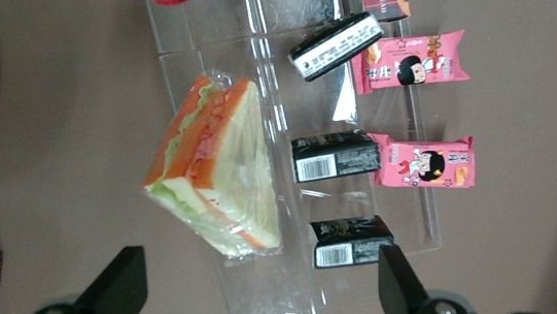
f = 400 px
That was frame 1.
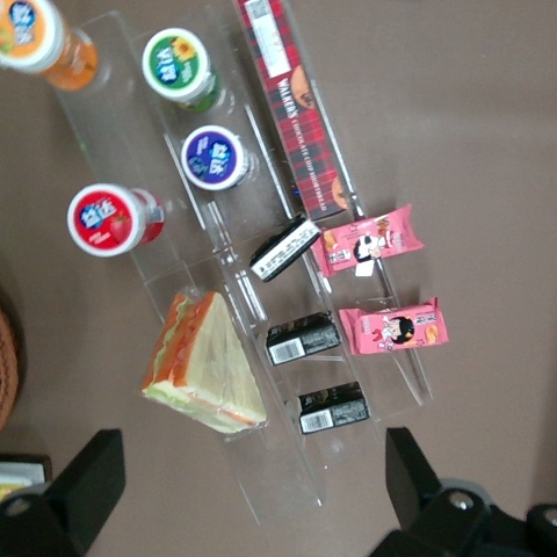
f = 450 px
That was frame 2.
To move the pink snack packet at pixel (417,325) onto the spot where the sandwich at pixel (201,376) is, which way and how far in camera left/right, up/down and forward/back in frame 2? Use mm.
left 219, down 21, back 177
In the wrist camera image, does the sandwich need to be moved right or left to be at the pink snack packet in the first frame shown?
right
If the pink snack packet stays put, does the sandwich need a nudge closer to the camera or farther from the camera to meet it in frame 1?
farther
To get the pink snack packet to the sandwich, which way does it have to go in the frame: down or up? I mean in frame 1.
down
